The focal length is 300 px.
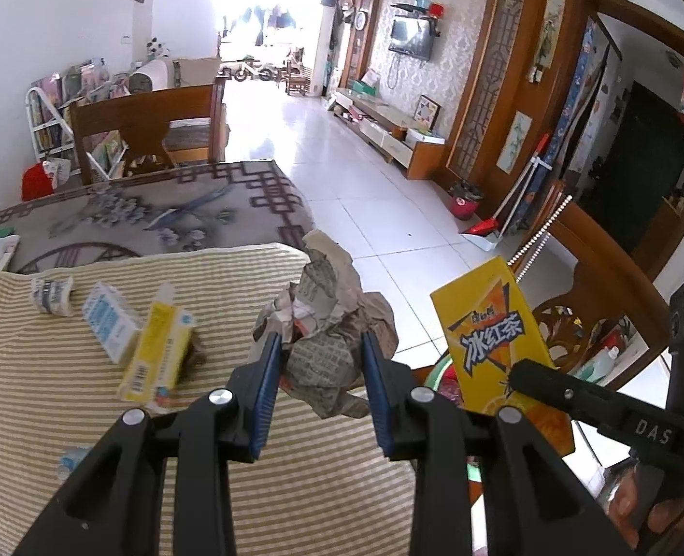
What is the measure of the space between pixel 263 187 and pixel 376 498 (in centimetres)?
57.1

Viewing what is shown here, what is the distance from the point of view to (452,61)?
2019 mm

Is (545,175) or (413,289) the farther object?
(545,175)

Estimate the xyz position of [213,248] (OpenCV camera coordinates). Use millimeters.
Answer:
(-199, -45, 431)

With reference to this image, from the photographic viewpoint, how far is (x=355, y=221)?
186.1cm

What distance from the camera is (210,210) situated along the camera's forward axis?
501 millimetres

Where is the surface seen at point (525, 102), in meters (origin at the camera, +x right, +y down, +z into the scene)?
(1.343, -1.227, 1.551)

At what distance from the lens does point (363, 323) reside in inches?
4.81

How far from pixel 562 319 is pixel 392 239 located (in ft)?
4.495

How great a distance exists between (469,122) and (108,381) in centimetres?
263.2

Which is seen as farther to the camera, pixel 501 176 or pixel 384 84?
pixel 384 84

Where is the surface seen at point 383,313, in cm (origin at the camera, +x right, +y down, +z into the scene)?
(1.9, 1.6, 13.4)

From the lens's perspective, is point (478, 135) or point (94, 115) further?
point (478, 135)

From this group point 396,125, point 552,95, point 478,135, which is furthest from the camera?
point 396,125

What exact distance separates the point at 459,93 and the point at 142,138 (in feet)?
8.257

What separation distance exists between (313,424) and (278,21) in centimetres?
573.4

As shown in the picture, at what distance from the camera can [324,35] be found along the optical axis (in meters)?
3.596

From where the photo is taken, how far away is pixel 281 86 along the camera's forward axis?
168.49 inches

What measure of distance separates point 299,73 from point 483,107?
11.958 ft

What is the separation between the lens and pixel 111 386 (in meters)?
0.249

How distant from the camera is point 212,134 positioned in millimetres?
597

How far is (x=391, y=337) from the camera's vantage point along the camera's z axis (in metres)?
0.133

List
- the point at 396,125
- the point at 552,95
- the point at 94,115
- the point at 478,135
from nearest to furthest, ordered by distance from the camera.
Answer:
the point at 94,115, the point at 552,95, the point at 478,135, the point at 396,125
